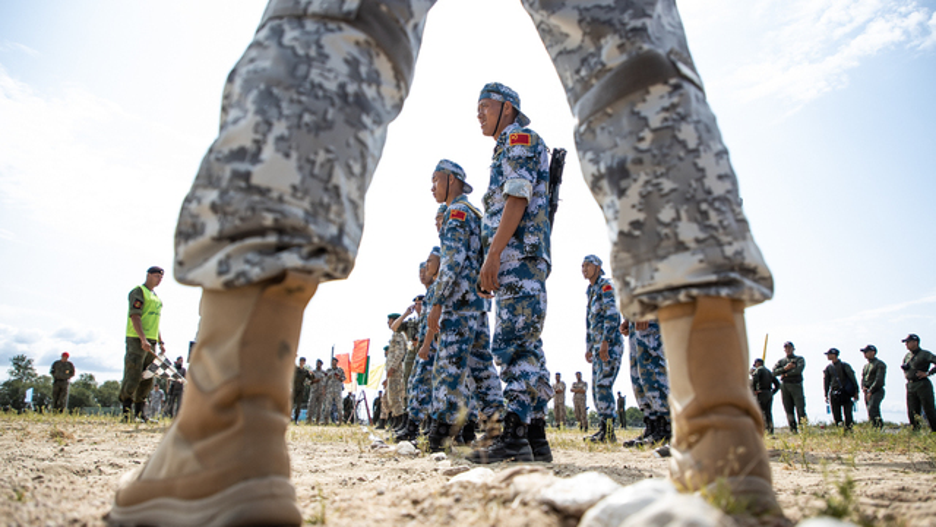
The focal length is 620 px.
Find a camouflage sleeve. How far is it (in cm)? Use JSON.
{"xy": [451, 258], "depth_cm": 369.7}
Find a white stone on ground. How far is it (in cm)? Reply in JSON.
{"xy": [578, 492], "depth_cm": 118.8}
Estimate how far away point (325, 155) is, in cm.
113.3
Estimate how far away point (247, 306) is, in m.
1.09
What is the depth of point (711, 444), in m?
1.15
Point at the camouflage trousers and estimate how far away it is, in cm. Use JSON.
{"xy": [522, 338], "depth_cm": 291.1}
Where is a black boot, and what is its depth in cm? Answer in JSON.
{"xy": [506, 444], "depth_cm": 270.6}
